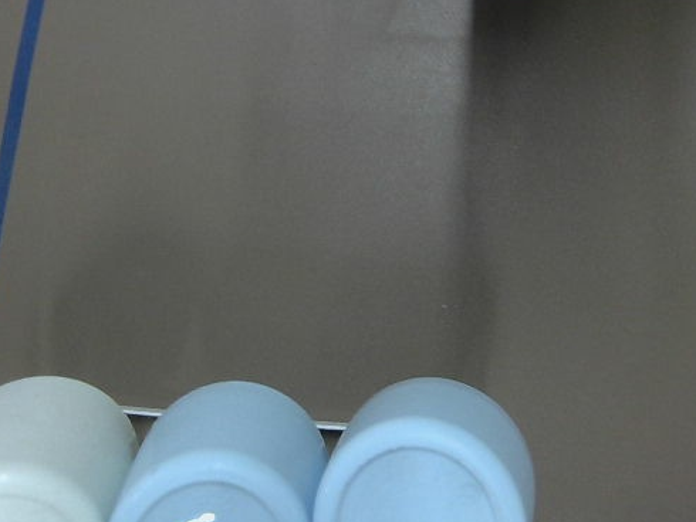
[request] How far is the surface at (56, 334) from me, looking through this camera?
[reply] around 357 millimetres
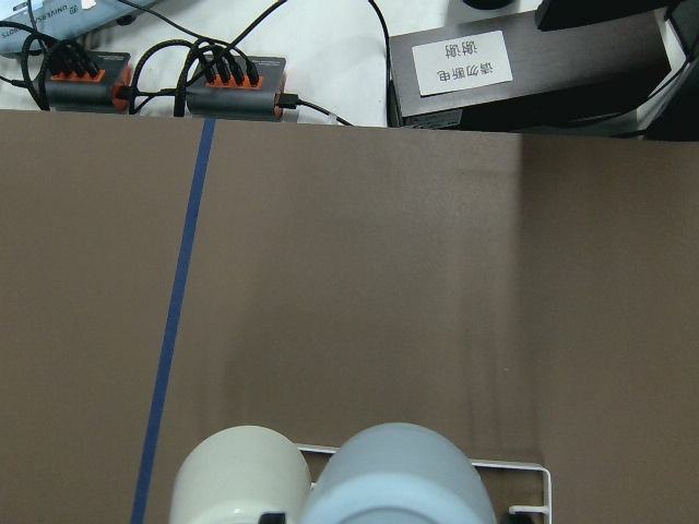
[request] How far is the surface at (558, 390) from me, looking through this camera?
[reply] around 350 millimetres
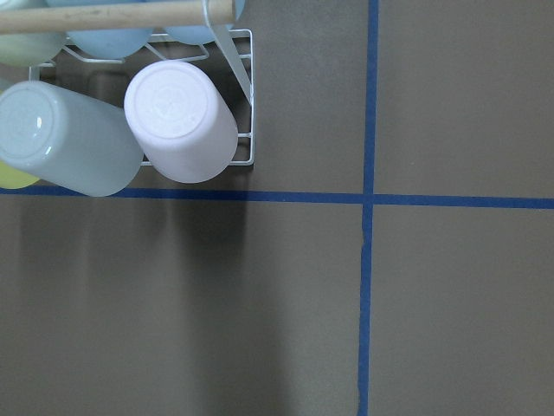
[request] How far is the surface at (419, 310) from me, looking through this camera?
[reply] around 380 millimetres
